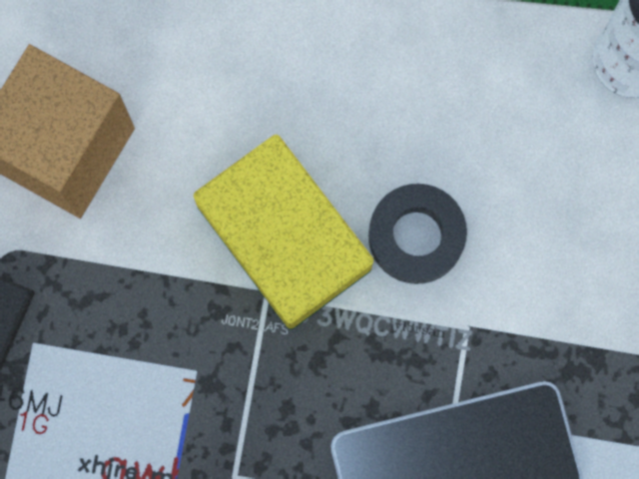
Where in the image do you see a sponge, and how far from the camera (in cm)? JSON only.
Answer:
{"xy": [284, 232], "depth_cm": 102.9}

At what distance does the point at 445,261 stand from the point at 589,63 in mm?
171

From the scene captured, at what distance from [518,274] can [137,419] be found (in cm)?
26.4

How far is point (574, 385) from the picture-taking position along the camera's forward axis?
1048mm

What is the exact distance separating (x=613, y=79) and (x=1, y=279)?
0.42 meters

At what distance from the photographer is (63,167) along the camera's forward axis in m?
0.98

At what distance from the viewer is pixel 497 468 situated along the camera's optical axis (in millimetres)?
1030

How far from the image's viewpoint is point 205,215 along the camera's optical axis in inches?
41.09

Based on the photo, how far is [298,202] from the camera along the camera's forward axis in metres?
1.03

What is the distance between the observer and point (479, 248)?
3.491 feet

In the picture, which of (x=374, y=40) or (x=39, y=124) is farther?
(x=374, y=40)

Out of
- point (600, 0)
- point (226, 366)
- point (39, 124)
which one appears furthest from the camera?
point (600, 0)

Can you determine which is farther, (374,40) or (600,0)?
(600,0)

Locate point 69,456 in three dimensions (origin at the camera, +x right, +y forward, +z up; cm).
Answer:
(-16.0, 103.9, -13.9)

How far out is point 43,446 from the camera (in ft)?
3.41

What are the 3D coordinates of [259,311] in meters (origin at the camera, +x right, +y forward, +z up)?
(-0.039, 1.056, -0.047)

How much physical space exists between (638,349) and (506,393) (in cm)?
9.2

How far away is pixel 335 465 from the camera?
103.2cm
